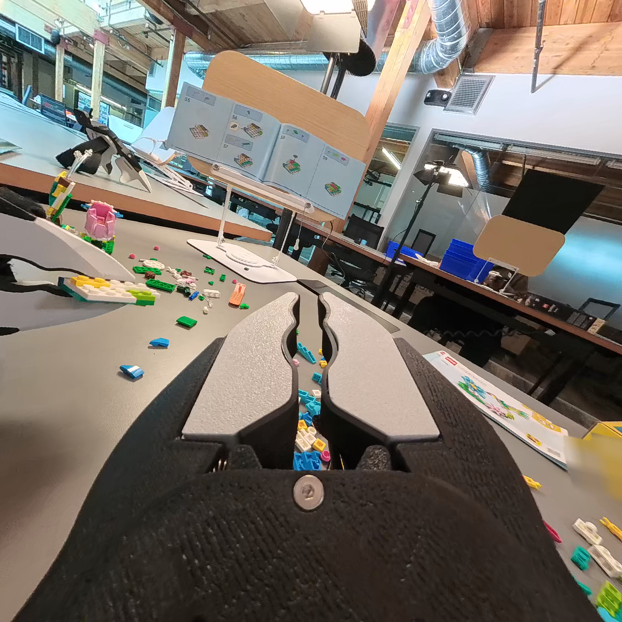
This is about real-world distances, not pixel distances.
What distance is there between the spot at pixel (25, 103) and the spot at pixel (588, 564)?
About 8.26 metres.
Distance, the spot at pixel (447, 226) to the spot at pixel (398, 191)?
About 0.88 metres.
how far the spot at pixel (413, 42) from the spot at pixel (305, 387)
About 3.54 metres.
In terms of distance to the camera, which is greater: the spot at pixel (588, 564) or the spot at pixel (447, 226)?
The spot at pixel (447, 226).
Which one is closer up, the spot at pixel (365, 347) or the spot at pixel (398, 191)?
The spot at pixel (365, 347).
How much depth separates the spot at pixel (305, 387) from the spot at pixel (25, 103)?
About 4.57 metres.
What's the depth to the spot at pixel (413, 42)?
About 2.46 metres.
